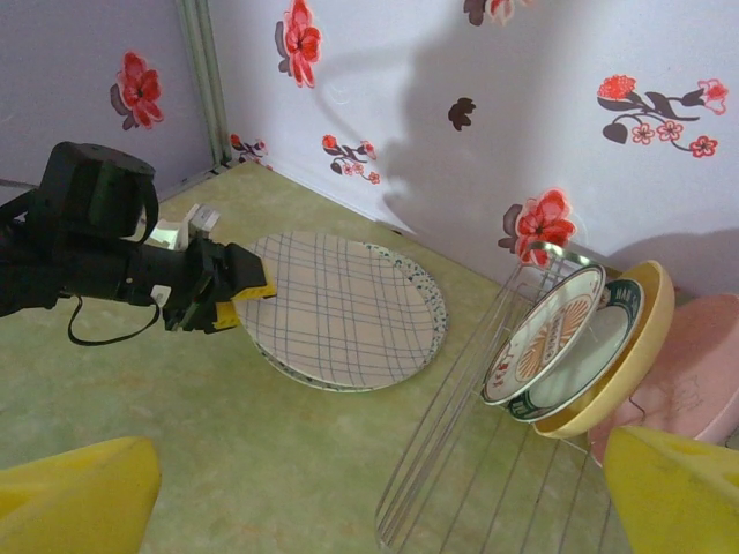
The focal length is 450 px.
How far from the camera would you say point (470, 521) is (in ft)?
1.386

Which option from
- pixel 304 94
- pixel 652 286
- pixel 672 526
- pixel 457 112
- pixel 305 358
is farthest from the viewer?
pixel 304 94

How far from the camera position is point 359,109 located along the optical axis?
63.8 cm

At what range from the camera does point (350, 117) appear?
656 millimetres

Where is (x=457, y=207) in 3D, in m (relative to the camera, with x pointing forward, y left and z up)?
(0.628, -0.119, 0.099)

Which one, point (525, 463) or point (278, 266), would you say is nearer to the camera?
point (525, 463)

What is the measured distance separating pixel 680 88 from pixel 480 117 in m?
0.202

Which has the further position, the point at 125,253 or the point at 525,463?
the point at 525,463

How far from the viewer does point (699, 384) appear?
0.390 metres

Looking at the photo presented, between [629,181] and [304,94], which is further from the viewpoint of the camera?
[304,94]

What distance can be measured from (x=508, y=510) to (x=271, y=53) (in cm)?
68.1

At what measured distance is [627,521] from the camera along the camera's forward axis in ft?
0.286

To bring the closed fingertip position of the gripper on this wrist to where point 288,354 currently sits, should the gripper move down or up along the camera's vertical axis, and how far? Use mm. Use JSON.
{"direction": "down", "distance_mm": 42}

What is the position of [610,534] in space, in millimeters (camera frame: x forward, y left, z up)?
(421, -225, -244)

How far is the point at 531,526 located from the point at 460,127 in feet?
1.471

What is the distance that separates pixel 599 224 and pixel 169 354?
53.0cm

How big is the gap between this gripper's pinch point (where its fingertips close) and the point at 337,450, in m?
0.398

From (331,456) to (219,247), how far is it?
23.8cm

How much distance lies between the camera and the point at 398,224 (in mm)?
712

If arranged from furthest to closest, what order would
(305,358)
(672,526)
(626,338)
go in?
(305,358) → (626,338) → (672,526)

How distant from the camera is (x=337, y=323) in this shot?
1.719 feet

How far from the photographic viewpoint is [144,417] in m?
0.473

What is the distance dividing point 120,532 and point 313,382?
406 millimetres

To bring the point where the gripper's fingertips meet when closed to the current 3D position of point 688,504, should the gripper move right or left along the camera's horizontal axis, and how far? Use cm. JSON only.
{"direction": "right", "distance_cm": 4.8}

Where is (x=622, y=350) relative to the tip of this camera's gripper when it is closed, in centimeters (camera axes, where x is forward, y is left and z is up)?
(27.1, -20.2, -2.3)

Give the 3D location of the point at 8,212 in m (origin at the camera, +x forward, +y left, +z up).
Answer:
(0.327, 0.268, 0.048)

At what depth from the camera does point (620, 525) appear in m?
0.428
